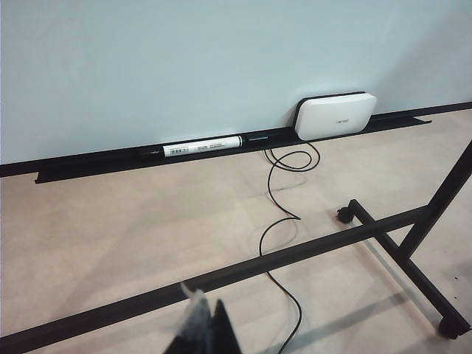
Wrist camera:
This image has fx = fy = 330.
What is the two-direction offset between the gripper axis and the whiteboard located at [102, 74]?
left: 5.5 in / up: 0.2 in

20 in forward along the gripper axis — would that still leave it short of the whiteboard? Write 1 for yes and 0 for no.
0

